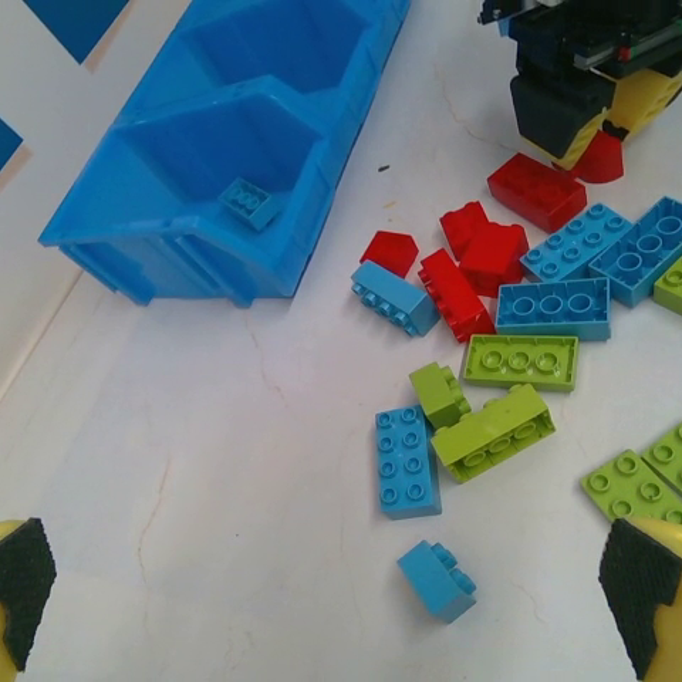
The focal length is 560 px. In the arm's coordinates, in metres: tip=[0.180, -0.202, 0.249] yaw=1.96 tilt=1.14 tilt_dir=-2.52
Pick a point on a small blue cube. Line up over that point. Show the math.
Small blue cube: at (436, 578)
Going straight down, the gripper lands at: (553, 676)
Error right in the image ≈ -0.041 m
Error up in the image ≈ 0.042 m
Image right, in the arm's axes = (cos(yaw), sin(yaw)) = (cos(1.96), sin(1.96)) = (-0.379, 0.925)
Image up, in the arm's axes = (-sin(yaw), cos(yaw)) = (-0.925, -0.379)
Move = error right × image right + error up × image up = -0.041 × (-0.379, 0.925) + 0.042 × (-0.925, -0.379) = (-0.023, -0.054) m
Goal = tip + move = (0.180, -0.202) + (-0.023, -0.054) = (0.157, -0.256) m
Length of the move = √((-0.023)² + (-0.054)²) = 0.059 m
Lined up to begin with (within 0.02 m)? 0.059 ≥ 0.02, so no
